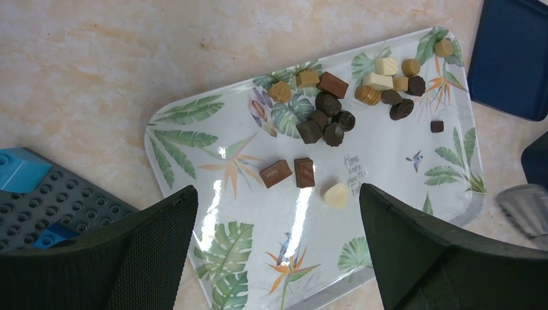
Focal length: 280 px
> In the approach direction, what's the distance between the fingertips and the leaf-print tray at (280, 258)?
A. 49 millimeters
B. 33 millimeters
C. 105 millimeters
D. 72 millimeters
A. 49 millimeters
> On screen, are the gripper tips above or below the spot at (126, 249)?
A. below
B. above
B. above
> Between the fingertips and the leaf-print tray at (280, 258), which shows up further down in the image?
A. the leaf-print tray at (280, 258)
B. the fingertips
A. the leaf-print tray at (280, 258)
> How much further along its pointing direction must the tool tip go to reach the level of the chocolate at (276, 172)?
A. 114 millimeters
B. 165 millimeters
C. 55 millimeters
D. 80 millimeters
A. 114 millimeters
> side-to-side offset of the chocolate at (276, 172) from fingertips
Left by 2 millimeters.
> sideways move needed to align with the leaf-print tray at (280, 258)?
Right by 3 millimeters.
